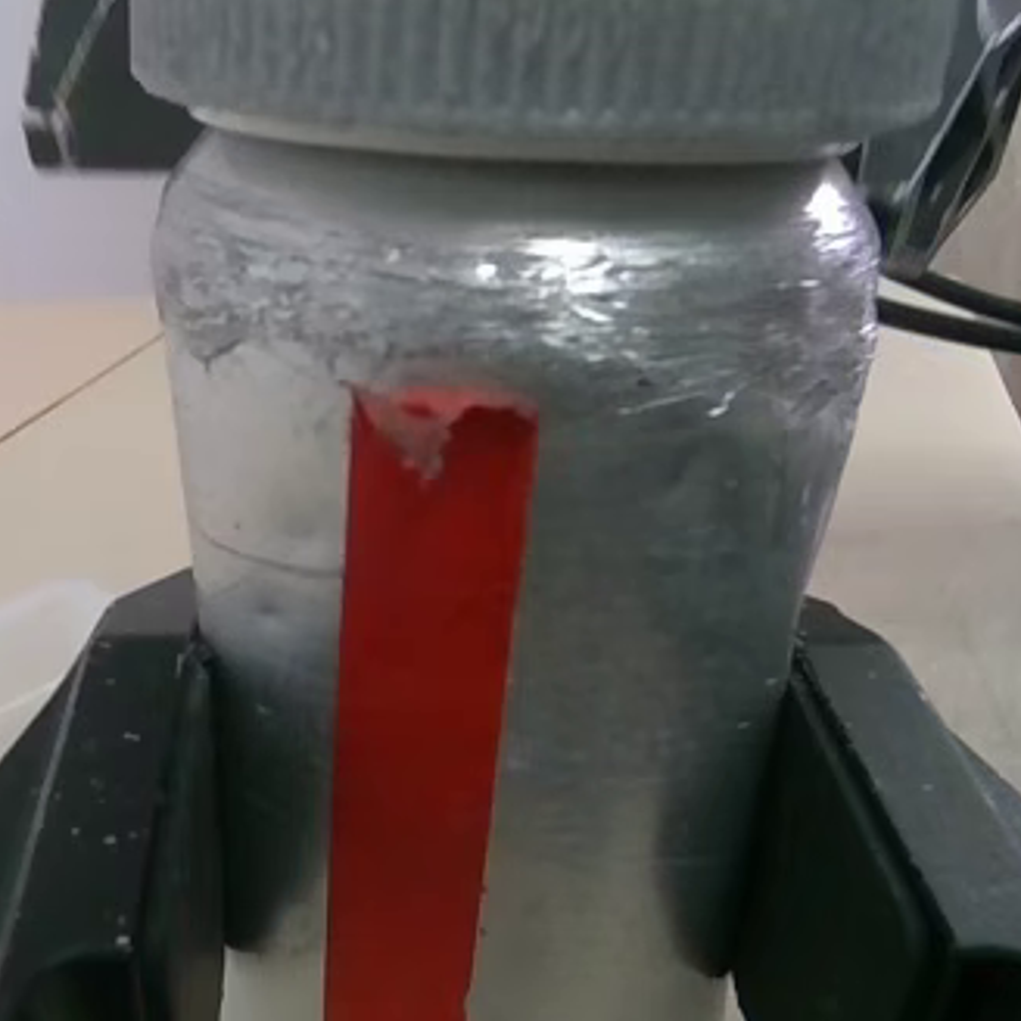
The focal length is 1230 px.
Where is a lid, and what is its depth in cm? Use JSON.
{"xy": [543, 26], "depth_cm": 5.8}
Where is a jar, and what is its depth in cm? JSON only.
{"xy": [502, 686], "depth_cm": 6.7}
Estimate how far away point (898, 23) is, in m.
0.061
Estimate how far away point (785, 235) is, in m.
0.065
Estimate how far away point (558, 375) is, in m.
0.061
